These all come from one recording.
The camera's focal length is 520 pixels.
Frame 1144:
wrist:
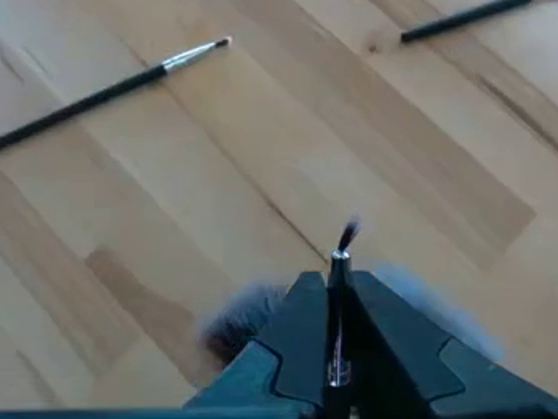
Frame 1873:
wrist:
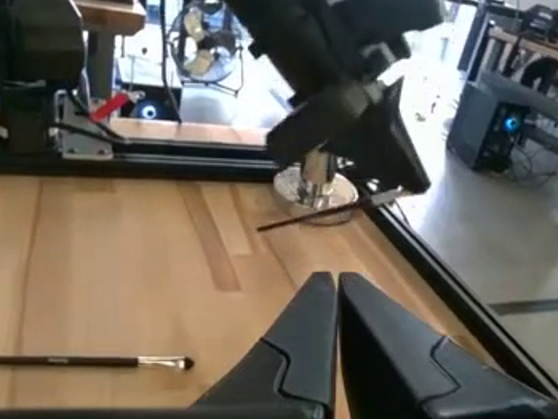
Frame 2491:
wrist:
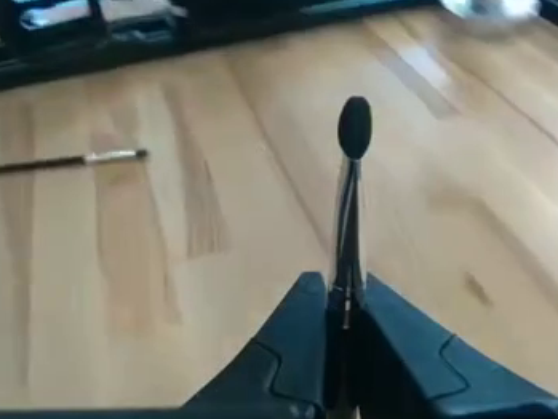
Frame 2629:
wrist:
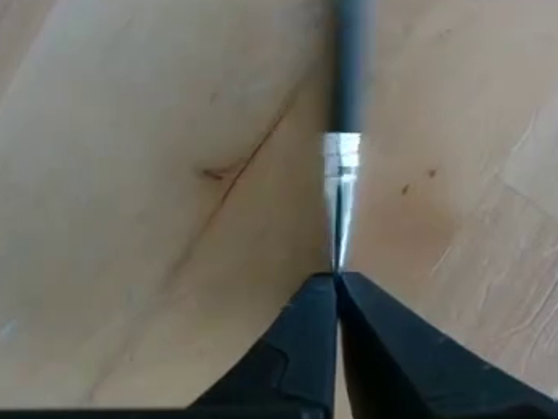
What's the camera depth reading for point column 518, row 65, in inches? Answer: 4 inches
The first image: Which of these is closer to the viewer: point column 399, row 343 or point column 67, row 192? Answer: Point column 399, row 343
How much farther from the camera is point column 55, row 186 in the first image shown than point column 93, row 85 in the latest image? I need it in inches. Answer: 7 inches
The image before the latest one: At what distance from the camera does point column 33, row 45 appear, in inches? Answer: 20 inches
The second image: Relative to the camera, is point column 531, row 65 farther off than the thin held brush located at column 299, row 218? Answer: Yes
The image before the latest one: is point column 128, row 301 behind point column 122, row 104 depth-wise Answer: No
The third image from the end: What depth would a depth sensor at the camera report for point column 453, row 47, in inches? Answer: 164 inches
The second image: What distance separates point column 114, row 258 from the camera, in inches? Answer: 17 inches
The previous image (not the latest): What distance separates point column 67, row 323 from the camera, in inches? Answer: 12 inches
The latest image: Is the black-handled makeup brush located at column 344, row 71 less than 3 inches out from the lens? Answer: No
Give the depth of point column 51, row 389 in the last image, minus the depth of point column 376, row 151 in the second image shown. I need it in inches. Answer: -9 inches
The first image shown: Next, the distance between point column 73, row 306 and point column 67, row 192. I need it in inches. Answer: 2 inches
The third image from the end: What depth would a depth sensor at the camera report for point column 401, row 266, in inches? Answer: 20 inches
